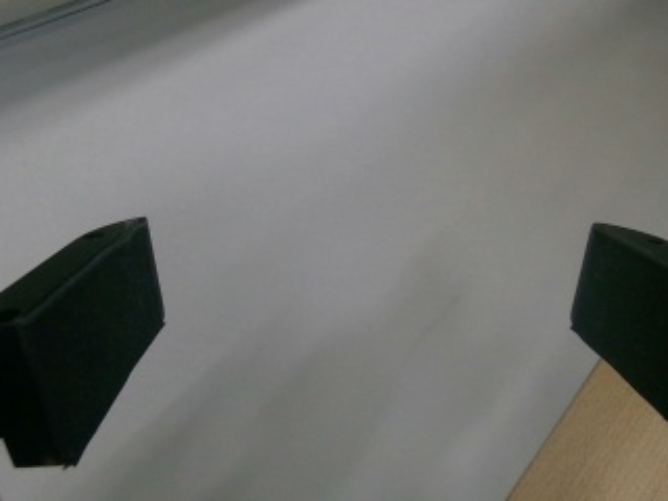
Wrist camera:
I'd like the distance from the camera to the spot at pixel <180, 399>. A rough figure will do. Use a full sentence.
The photo places the spot at pixel <180, 399> at a depth of 12 centimetres.
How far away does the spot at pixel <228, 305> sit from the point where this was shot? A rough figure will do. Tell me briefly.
The spot at pixel <228, 305> sits 14 centimetres from the camera.
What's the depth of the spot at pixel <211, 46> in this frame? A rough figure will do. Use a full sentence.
Measured from the camera, the spot at pixel <211, 46> is 20 centimetres away.
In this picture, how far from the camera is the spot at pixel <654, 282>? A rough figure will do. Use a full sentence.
The range from the camera to the spot at pixel <654, 282> is 8 centimetres.
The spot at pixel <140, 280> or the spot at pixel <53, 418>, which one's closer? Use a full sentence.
When the spot at pixel <53, 418> and the spot at pixel <140, 280> are compared by distance to the camera, the closer is the spot at pixel <53, 418>.
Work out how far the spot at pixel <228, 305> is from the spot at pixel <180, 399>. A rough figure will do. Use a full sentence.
The distance from the spot at pixel <228, 305> to the spot at pixel <180, 399> is 3 centimetres.
